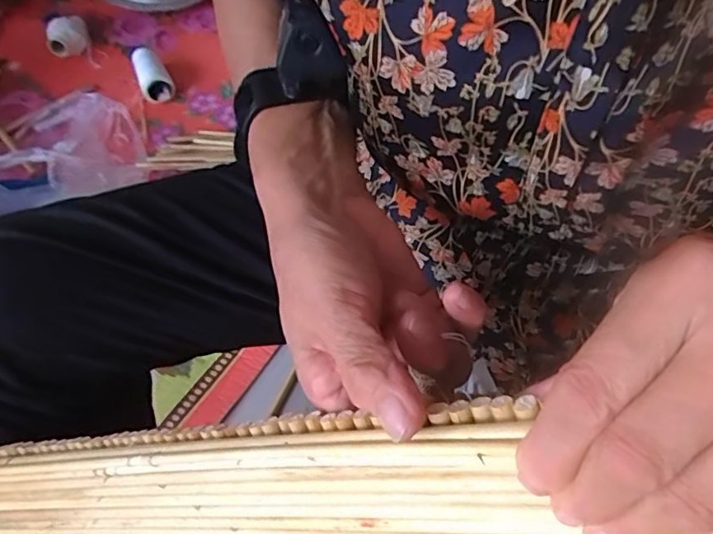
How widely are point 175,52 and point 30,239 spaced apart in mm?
853

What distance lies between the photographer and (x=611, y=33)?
0.170 m

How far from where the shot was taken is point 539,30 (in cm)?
19.0

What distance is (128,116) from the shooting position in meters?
0.928

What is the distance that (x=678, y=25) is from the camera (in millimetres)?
165

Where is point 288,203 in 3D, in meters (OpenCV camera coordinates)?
(-0.030, -0.028, 0.241)

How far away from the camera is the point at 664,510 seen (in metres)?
0.132

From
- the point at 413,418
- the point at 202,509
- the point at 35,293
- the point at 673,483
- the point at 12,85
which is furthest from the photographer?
the point at 12,85

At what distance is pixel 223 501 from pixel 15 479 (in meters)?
0.145

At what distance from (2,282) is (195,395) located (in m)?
0.390

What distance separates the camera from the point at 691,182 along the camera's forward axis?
0.199 metres

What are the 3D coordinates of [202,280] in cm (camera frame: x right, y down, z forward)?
(-11.0, 1.1, 39.1)

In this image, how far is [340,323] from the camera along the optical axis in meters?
0.202

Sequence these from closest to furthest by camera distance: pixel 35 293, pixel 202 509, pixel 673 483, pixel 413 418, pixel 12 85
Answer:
pixel 673 483 → pixel 413 418 → pixel 202 509 → pixel 35 293 → pixel 12 85

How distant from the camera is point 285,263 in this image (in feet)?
0.738

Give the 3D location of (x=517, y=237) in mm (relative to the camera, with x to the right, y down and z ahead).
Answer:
(91, -16, 282)

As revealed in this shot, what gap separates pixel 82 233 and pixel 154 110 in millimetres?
725

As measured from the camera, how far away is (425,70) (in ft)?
0.732

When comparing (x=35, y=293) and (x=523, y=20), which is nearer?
(x=523, y=20)

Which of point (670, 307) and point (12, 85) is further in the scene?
point (12, 85)

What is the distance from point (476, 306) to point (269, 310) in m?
0.241

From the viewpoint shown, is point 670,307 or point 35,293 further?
point 35,293

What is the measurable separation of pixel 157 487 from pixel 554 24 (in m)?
0.276
